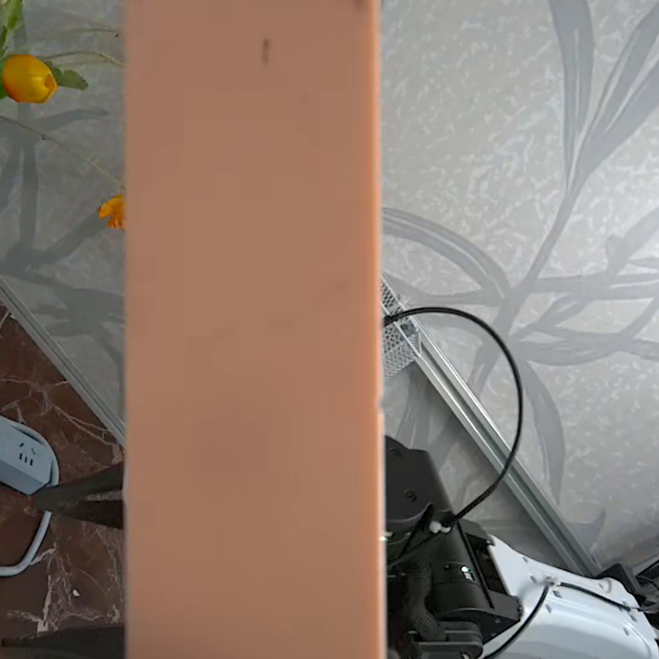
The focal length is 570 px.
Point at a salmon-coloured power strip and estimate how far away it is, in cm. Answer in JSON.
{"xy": [252, 29], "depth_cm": 6.6}
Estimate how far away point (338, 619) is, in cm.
6.6
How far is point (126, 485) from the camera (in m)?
0.066
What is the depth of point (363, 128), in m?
0.066
